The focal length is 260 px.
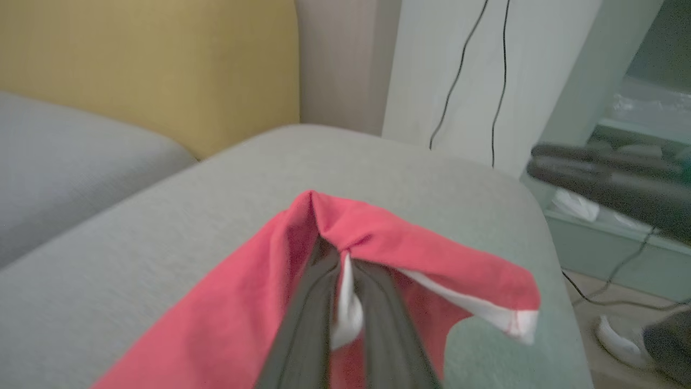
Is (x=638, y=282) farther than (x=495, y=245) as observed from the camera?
Yes

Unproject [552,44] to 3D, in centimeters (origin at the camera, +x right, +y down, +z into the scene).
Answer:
(48.7, -38.0, 59.3)

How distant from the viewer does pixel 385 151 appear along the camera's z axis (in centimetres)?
41.6

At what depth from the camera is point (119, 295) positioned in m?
0.18

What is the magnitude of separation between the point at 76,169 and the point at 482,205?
57.3 cm

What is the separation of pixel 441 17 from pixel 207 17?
544mm

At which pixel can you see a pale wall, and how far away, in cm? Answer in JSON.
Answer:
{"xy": [545, 65], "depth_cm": 62.1}

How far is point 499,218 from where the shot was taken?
1.000 feet

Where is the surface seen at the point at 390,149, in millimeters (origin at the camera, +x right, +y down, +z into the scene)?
(72, -89, 422)

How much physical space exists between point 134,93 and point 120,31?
0.367ft

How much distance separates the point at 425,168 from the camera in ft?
1.26

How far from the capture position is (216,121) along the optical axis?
48.7 centimetres

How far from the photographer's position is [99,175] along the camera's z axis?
15.33 inches

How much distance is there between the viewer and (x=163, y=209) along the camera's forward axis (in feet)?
0.85

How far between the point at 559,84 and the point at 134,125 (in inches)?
38.70

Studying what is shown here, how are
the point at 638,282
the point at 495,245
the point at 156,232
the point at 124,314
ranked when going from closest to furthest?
the point at 124,314
the point at 156,232
the point at 495,245
the point at 638,282

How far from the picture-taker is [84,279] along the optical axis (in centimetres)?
18.7

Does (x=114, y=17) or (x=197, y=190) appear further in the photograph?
(x=114, y=17)
